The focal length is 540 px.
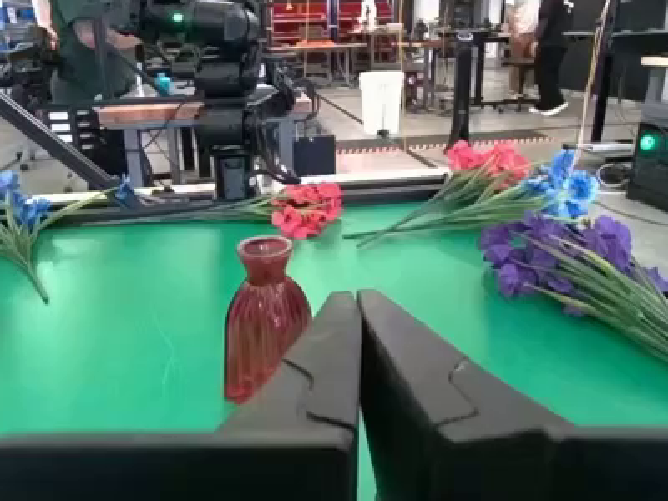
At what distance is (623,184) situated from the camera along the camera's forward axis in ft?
11.93

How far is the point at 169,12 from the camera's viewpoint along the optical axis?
2.099 feet

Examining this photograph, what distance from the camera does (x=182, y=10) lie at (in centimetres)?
64.1

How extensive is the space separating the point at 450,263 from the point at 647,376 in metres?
0.23

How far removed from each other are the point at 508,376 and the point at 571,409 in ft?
0.15

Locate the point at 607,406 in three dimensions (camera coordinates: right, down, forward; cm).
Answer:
(17.8, 10.2, 37.2)

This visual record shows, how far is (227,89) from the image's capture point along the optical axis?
0.69 metres

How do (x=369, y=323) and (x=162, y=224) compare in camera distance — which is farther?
(x=162, y=224)

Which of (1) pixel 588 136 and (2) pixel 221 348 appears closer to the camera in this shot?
(2) pixel 221 348

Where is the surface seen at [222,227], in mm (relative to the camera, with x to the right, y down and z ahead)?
(-145, -29, 691)

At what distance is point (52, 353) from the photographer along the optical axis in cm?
41.2

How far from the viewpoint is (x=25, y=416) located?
1.125ft

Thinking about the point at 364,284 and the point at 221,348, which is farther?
the point at 364,284

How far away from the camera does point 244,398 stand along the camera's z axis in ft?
1.19

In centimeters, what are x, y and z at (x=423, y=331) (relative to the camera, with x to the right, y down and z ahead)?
(1.4, 1.3, 8.7)

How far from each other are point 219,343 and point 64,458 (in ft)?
1.36

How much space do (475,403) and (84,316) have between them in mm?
470

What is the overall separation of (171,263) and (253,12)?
0.33 meters

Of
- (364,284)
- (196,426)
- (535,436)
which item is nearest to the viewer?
(535,436)

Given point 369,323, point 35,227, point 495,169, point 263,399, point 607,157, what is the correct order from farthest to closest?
1. point 607,157
2. point 495,169
3. point 35,227
4. point 369,323
5. point 263,399

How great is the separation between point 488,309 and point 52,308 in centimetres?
39.7

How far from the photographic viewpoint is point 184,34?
65.5 centimetres

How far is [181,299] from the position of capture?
501 millimetres
